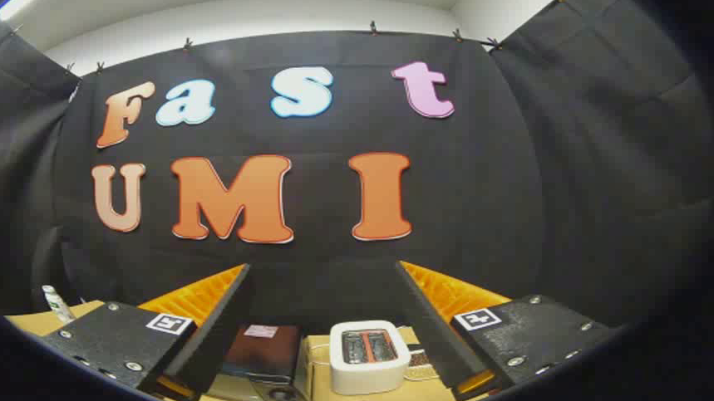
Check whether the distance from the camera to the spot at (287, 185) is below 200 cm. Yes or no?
yes
